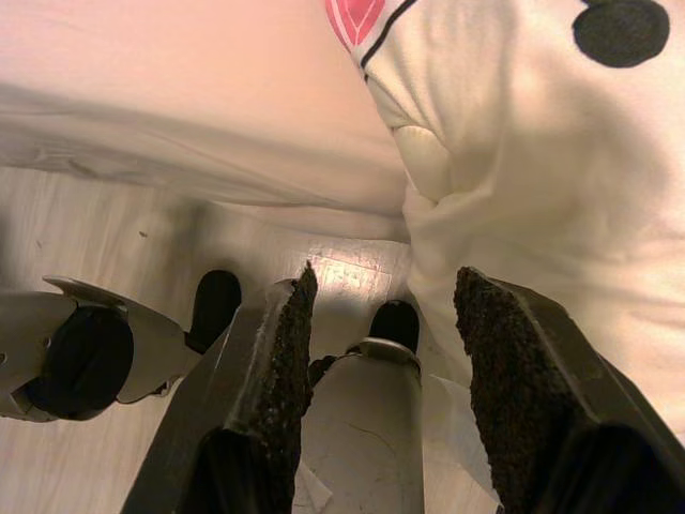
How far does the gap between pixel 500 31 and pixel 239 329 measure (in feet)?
0.315

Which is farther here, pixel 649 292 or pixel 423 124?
pixel 423 124

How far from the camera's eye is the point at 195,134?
0.228 m

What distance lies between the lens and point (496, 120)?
4.56 inches

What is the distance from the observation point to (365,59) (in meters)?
0.148

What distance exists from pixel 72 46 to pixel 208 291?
0.473 m

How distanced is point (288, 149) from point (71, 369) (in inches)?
9.80

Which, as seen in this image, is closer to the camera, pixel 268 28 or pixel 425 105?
pixel 425 105

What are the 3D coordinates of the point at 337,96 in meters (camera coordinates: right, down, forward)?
(-0.002, -0.074, 0.203)

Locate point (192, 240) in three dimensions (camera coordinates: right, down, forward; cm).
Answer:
(-23.3, -2.2, 68.0)

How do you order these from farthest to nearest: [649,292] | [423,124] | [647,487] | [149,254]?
[149,254]
[423,124]
[649,292]
[647,487]

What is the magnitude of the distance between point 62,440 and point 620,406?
2.952ft

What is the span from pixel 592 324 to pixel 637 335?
0.010 metres

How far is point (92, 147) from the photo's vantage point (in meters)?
0.273

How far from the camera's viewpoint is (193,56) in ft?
0.698

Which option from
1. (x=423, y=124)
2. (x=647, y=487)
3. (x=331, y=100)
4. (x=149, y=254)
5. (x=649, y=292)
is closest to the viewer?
(x=647, y=487)

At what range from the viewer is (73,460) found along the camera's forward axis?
28.98 inches

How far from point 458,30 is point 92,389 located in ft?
1.193

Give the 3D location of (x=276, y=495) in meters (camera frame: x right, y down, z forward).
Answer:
(-0.010, 0.037, 0.067)

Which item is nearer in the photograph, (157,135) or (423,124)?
(423,124)

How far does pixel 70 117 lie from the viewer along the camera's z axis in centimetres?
24.3

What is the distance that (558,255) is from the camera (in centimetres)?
12.1

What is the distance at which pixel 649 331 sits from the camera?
0.358 ft
